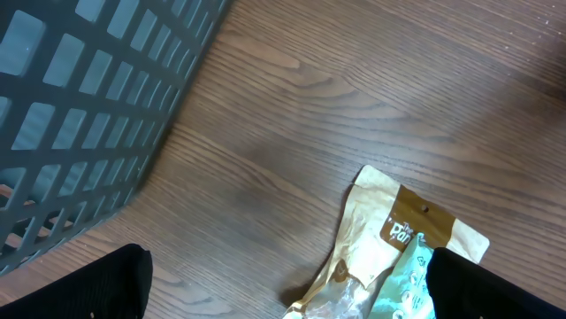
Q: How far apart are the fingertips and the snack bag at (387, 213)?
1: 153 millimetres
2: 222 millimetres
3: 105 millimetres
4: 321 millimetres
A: 2: 222 millimetres
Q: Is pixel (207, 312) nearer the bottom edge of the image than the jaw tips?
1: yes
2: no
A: 1: yes
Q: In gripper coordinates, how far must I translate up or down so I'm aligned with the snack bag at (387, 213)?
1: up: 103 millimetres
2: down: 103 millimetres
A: 2: down: 103 millimetres
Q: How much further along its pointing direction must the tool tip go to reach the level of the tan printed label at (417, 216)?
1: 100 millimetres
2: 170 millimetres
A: 2: 170 millimetres
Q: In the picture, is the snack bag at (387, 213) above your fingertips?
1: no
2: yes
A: 2: yes
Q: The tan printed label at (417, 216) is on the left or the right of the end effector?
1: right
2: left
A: 1: right
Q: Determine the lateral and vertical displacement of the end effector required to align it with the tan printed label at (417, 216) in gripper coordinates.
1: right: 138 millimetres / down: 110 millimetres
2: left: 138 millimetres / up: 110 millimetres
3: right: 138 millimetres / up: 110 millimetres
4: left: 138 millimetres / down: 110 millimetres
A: 1: right: 138 millimetres / down: 110 millimetres
